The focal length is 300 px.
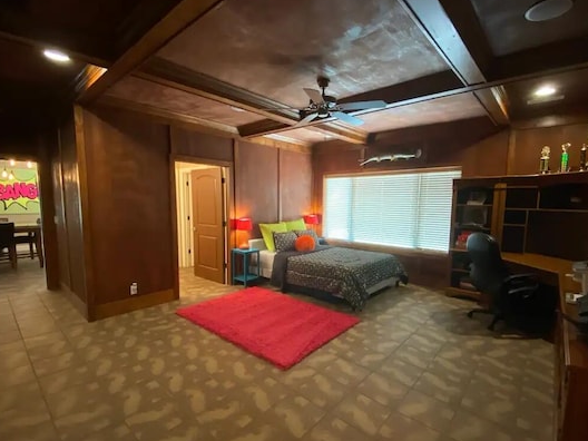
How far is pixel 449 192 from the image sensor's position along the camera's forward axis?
4984 millimetres

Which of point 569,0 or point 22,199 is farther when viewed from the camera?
point 22,199

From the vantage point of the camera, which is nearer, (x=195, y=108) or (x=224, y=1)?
(x=224, y=1)

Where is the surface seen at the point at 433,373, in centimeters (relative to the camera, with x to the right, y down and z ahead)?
(120, 132, 255)

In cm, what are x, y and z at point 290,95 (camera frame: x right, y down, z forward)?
(-5, -143, 354)

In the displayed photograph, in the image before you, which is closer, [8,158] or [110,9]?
[110,9]

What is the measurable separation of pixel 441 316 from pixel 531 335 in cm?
90

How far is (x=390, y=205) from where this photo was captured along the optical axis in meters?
5.69

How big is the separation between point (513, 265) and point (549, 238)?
2.43 ft

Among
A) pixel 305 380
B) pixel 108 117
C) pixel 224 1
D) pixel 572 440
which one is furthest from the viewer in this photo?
pixel 108 117

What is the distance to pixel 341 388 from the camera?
7.66 feet

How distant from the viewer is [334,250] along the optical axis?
17.5 ft

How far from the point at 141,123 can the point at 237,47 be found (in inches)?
84.1

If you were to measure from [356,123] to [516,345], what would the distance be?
9.56ft

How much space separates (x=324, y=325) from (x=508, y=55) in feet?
10.1

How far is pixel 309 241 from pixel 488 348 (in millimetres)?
2926

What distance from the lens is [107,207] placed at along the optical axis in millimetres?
3694

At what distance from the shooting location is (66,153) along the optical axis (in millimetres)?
3875

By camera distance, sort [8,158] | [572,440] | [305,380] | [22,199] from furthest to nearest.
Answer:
[22,199]
[8,158]
[305,380]
[572,440]

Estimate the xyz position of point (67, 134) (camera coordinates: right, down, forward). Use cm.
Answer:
(-280, -106, 378)

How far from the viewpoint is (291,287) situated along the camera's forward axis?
4743 mm

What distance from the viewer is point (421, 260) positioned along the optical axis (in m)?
5.18

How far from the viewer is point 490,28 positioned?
226 cm
